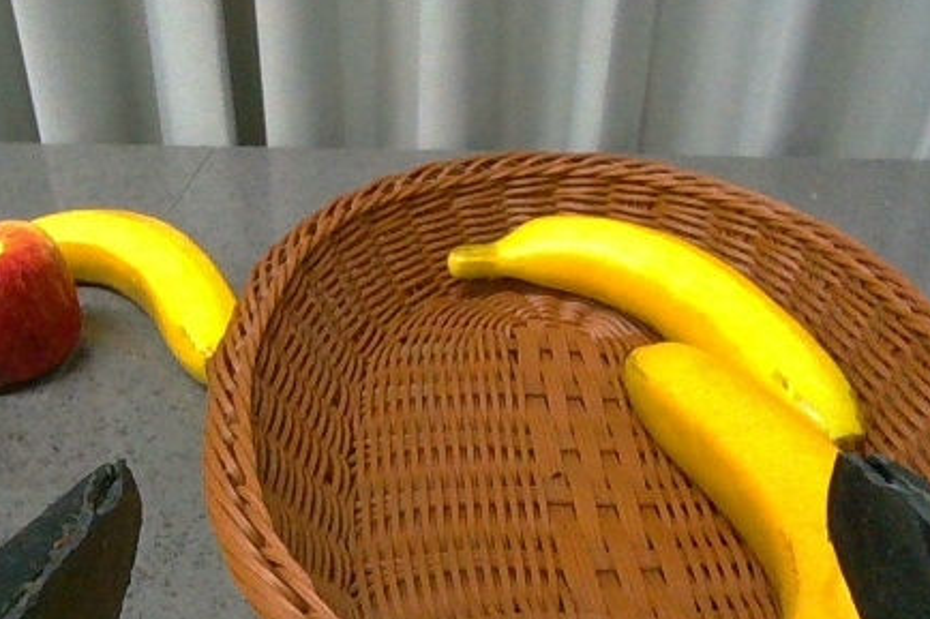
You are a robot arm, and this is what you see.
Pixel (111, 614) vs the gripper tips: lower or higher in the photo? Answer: Pixel (111, 614) is lower in the photo.
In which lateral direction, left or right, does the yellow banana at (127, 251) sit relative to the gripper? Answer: For the yellow banana at (127, 251), it's left.
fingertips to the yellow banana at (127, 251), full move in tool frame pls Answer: It's 13.7 cm to the left, 12.4 cm down and 29.4 cm forward in the gripper's frame.
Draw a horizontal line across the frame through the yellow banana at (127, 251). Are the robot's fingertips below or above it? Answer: The robot's fingertips appear below the yellow banana at (127, 251) in the frame.
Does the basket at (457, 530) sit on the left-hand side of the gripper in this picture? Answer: no
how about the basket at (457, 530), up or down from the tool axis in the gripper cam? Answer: Down in the wrist-cam view.
